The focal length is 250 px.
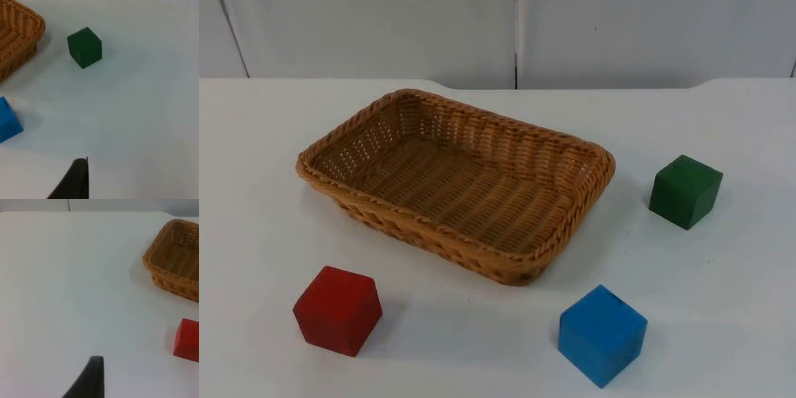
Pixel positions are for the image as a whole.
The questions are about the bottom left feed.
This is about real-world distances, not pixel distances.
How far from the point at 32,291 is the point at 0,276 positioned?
3.50 inches

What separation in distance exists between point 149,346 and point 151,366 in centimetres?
4.0

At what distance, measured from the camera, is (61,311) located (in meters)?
0.507

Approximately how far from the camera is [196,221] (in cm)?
69.8

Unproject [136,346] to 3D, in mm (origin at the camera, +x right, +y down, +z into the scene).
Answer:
(67, 85, 452)

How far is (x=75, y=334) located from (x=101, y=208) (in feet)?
1.371

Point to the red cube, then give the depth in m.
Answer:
[191,339], 0.403 m

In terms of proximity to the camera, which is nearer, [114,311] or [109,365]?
[109,365]

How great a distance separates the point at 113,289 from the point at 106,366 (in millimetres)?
178

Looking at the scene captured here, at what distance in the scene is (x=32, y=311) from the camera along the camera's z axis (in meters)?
0.508

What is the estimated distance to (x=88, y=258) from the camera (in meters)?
0.609

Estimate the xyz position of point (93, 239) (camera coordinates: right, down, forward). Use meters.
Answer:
(-0.015, -0.152, 0.657)

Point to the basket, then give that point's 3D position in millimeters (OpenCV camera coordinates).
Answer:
(192, 284), at (169, -25, 458)

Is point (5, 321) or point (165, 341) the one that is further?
point (5, 321)

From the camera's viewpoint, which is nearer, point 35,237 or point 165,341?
point 165,341

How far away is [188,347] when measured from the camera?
40.5cm

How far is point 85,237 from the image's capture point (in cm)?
66.0

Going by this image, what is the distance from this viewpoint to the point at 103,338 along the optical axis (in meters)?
0.465

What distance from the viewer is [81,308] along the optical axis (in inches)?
20.08
